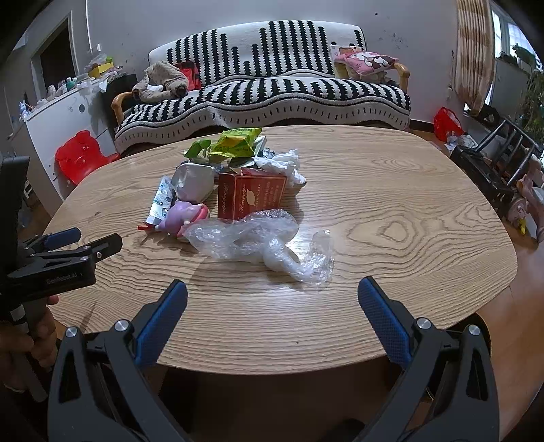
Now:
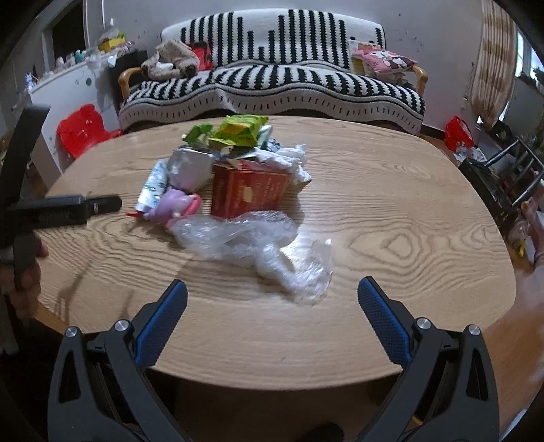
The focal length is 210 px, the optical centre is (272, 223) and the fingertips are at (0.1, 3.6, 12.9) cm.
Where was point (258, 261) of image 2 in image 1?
[265, 255]
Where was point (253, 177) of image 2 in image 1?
[253, 181]
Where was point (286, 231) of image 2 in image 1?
[288, 226]
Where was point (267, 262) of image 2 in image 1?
[273, 255]
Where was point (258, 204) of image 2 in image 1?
[260, 206]
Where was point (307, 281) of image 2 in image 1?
[312, 270]
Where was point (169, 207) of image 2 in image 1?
[178, 217]
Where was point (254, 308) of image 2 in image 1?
[265, 299]
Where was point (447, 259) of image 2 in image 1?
[442, 238]
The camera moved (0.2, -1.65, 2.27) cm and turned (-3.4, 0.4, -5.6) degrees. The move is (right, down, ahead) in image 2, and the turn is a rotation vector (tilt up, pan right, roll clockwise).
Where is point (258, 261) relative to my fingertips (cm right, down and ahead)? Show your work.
Match in image 1: (265, 255)
Lens distortion: small
Without the rotation = (265, 255) rotated by (3.4, -0.4, 5.6) degrees = (261, 241)
Parallax in y = 241 - 261 = -20 px
Pixels from centre = 241 - 223 = 18 px
Depth = (focal length · move down - pixels from centre · move ahead) / parallax = (210 · (-1.65) - 18 · 2.27) / (-20) = (-346.5 - 40.86) / (-20) = -387.36 / (-20) = 19.4 cm
Right of the camera = (x - centre x) · depth / focal length = (258 - 272) · 19.4 / 210 = -1.3 cm
Down from the camera = (y - centre y) · depth / focal length = (261 - 223) · 19.4 / 210 = 3.5 cm
From the fingertips = (right, down, depth) - fingertips = (-1.3, 3.5, 19.4) - (0.1, 3.6, 12.9) = (-1.4, -0.1, 6.5) cm
Would the fingertips close on that exact spot? no
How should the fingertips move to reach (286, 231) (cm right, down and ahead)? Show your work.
Match in image 1: (288, 226)
Lens distortion: small
Without the rotation = (288, 226) rotated by (3.4, -0.4, 5.6) degrees = (287, 215)
Parallax in y = 215 - 231 = -16 px
Pixels from centre = 215 - 223 = -8 px
Depth = (focal length · move down - pixels from centre · move ahead) / parallax = (210 · (-1.65) - (-8) · 2.27) / (-16) = (-346.5 - (-18.16)) / (-16) = -328.34 / (-16) = 20.5 cm
Right of the camera = (x - centre x) · depth / focal length = (286 - 272) · 20.5 / 210 = 1.4 cm
Down from the camera = (y - centre y) · depth / focal length = (231 - 223) · 20.5 / 210 = 0.8 cm
From the fingertips = (right, down, depth) - fingertips = (1.4, 0.8, 20.5) - (0.1, 3.6, 12.9) = (1.3, -2.8, 7.6) cm
Would the fingertips close on that exact spot? no
